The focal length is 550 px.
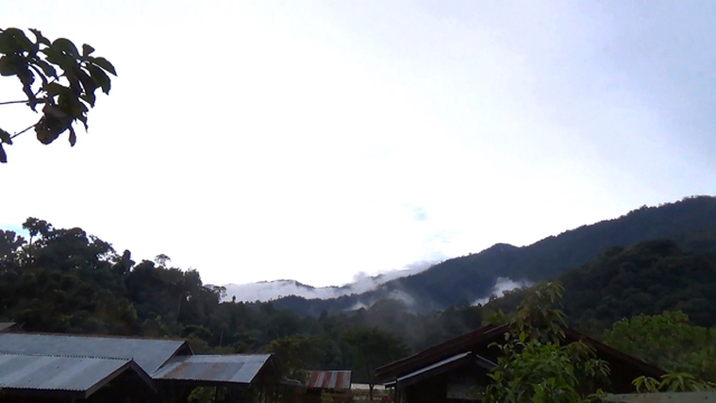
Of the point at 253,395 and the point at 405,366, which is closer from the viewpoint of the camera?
the point at 405,366

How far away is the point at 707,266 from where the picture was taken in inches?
1373

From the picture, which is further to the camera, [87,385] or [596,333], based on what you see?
[596,333]

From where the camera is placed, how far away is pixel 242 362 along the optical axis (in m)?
17.5

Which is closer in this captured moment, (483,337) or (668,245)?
(483,337)

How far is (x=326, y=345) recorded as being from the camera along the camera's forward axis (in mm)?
47750

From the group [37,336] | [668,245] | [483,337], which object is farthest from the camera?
[668,245]

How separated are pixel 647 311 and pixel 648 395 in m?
31.7

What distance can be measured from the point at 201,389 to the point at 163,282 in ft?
104

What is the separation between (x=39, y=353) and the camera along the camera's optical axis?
61.4 feet

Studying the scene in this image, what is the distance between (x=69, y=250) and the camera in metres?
47.7

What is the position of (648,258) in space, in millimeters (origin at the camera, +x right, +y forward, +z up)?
(20060, 37812, -3904)

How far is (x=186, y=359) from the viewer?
18.8 metres

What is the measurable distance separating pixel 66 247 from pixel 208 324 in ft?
45.8

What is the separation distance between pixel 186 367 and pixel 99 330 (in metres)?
18.5

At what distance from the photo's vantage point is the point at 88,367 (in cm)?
1567

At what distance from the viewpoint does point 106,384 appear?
50.9 feet

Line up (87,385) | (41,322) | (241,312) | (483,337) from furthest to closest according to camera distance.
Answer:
(241,312) → (41,322) → (87,385) → (483,337)

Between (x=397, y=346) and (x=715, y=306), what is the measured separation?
906 inches

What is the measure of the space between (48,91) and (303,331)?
60.7 meters

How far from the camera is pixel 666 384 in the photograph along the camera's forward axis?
13.3 ft

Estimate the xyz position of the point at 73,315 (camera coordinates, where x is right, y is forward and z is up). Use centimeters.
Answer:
(-1696, 3259, -676)

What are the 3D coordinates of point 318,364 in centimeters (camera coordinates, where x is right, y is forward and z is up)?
(-376, 5175, -1539)
